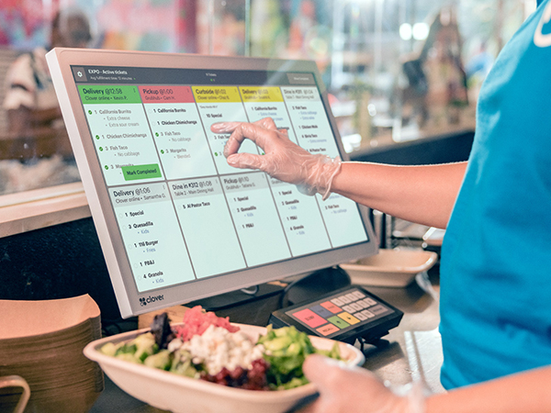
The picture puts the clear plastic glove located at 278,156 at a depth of nine hundred ninety-four millimetres.
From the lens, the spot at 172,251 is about nine hundred thirty-six millimetres away.
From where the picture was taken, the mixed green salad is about seven hundred thirty-seven millimetres away.
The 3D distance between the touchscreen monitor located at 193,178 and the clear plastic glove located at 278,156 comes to one hundred eleven millimetres.
